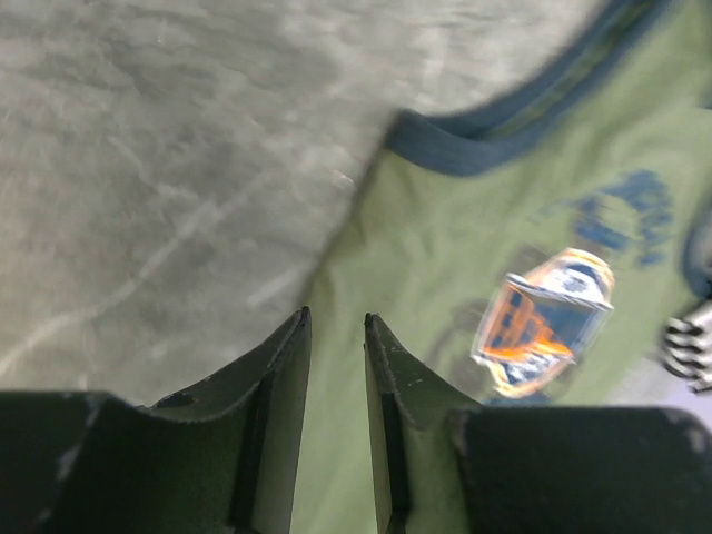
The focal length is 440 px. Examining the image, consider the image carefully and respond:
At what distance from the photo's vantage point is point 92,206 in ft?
0.459

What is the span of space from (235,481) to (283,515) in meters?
0.050

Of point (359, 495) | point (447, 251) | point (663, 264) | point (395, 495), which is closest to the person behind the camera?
point (395, 495)

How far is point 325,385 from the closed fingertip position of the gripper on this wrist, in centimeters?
10.0

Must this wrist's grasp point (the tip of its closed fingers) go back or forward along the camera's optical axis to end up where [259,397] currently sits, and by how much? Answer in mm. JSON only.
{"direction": "back", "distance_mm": 71}

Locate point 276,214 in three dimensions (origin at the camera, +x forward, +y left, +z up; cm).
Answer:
(17.6, 3.2, 2.3)

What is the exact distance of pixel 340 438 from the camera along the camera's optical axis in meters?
0.265

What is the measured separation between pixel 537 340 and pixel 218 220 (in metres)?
0.289

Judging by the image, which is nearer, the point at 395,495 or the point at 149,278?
the point at 395,495

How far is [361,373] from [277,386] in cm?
16.3

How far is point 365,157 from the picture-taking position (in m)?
0.186

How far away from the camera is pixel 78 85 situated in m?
0.124

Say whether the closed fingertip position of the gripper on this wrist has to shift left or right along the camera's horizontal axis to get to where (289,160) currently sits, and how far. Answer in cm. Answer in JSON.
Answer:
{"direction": "left", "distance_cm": 1.9}

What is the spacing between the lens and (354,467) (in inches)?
11.20

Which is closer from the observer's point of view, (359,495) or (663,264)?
(359,495)

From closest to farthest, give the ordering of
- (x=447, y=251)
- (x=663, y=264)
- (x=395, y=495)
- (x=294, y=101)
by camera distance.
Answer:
1. (x=395, y=495)
2. (x=294, y=101)
3. (x=447, y=251)
4. (x=663, y=264)

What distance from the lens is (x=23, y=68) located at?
11.6cm

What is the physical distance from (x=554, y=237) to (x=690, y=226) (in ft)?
0.757

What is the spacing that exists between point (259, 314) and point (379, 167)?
84 millimetres

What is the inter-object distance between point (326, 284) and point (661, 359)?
58.9 centimetres

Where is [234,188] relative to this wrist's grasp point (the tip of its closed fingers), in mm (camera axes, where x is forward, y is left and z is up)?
(13, 39, 48)

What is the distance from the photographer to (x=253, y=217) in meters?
0.172

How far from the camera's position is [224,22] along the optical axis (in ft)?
0.445

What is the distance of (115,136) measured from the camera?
0.440 feet

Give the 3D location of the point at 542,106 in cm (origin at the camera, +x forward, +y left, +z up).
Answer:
(22.7, -9.9, 8.6)

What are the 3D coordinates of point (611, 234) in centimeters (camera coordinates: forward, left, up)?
(34.0, -20.2, 2.8)

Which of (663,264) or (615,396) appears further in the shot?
(615,396)
